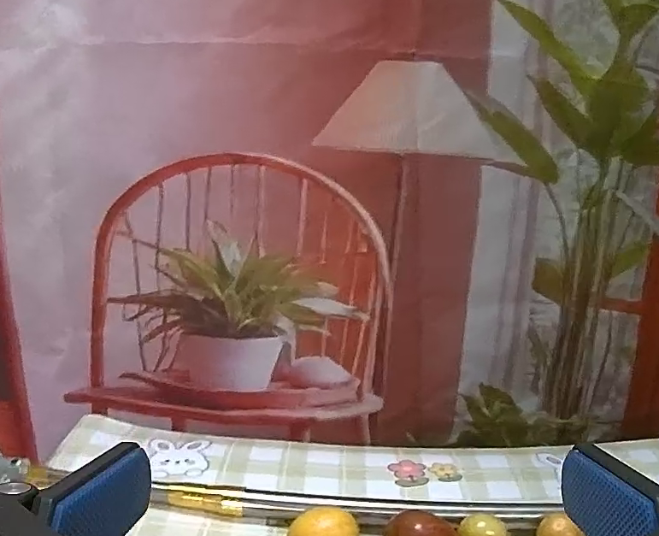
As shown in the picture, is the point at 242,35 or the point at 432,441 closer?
the point at 242,35

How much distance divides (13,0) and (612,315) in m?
0.96

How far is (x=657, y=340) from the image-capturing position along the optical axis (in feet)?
2.96

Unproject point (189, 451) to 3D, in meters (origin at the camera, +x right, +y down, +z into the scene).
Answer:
(-0.163, 0.210, 0.703)

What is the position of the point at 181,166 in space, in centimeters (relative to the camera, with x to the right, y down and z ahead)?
(-19.1, -13.2, 80.5)

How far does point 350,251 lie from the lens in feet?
2.79

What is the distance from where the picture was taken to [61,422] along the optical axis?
35.14 inches

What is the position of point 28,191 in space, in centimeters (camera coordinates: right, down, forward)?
(-40.9, -10.6, 79.7)

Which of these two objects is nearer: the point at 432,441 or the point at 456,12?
the point at 456,12

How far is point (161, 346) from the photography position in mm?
875

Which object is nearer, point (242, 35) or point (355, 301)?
point (242, 35)

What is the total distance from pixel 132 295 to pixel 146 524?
0.37m

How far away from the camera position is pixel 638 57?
2.589 ft

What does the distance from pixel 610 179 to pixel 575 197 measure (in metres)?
0.06

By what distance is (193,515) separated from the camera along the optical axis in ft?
1.93

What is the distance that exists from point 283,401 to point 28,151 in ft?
1.65

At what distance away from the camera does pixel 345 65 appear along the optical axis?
30.69 inches

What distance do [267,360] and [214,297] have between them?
11.7cm

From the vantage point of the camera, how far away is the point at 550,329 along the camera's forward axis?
895 mm

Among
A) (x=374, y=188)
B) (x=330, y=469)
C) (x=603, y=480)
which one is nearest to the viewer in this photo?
(x=603, y=480)

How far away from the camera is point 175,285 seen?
0.85 meters

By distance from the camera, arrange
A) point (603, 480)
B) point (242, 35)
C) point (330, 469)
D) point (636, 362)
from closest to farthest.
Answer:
point (603, 480) < point (330, 469) < point (242, 35) < point (636, 362)

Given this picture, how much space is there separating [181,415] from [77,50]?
1.749ft
